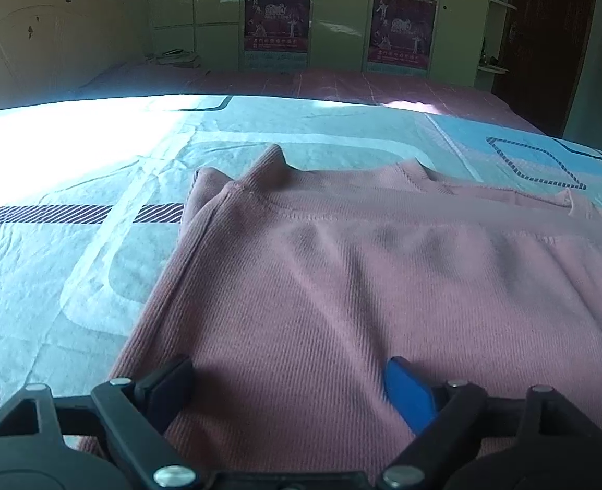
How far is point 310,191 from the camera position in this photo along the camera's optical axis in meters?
0.259

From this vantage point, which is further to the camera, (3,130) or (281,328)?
(3,130)

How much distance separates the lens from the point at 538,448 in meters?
0.058

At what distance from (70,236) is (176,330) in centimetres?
13.2

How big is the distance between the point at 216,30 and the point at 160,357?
2418 millimetres

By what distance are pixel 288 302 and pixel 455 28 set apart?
249.8 cm

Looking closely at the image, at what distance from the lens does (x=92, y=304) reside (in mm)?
181

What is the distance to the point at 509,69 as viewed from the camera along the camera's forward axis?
99.34 inches

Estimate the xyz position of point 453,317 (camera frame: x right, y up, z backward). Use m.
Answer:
(0.071, -0.032, -0.168)

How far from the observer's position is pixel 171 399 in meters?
0.114

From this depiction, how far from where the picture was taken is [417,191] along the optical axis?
10.75 inches

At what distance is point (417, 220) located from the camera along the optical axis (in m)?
0.234

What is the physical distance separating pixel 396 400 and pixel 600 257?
0.206 m

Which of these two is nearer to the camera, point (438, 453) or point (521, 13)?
point (438, 453)

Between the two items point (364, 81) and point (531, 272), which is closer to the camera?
point (531, 272)

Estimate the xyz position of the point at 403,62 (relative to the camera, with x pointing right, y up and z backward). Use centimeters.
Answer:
(63.7, 114.1, -217.5)

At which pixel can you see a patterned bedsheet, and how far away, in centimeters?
(39, 284), 18.9 centimeters

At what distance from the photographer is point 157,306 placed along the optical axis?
16.0 cm
